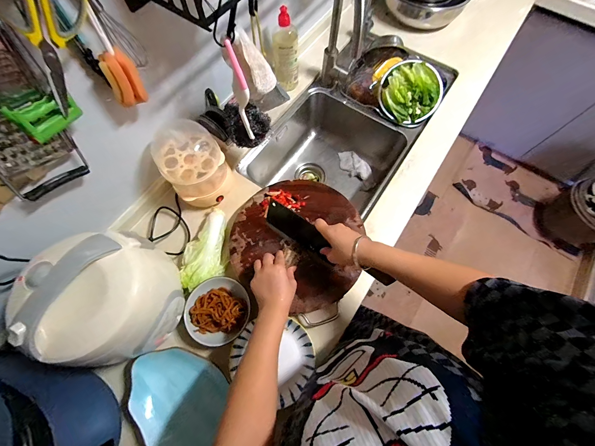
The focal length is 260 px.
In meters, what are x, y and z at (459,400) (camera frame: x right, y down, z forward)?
(0.150, 0.166, 0.240)

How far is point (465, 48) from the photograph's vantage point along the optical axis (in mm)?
1016

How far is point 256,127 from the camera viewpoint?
0.559 meters

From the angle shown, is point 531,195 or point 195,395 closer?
point 195,395

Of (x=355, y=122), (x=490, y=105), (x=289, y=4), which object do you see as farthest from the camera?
(x=490, y=105)

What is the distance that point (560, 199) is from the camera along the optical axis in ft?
5.168

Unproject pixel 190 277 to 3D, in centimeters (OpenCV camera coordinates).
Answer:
(-23.5, 12.1, 56.8)

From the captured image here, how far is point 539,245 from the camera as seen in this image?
1466 mm

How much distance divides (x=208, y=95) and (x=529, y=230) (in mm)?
1845

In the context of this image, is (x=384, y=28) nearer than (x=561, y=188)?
Yes

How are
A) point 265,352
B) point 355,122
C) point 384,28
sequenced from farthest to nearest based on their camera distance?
point 384,28 > point 355,122 > point 265,352

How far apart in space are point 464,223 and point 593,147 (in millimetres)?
757

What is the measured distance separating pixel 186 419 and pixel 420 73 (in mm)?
1084

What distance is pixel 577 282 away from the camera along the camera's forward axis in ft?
4.494

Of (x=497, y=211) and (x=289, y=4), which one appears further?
(x=497, y=211)

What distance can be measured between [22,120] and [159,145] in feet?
0.684

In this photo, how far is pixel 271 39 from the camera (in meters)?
0.720

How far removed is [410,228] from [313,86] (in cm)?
99.4

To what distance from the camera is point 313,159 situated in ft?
3.216

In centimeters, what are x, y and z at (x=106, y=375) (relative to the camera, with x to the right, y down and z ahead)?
(-37.5, 29.9, 50.6)

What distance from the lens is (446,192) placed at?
158.1cm

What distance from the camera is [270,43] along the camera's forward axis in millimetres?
729

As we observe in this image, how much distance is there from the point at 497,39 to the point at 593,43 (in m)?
0.447
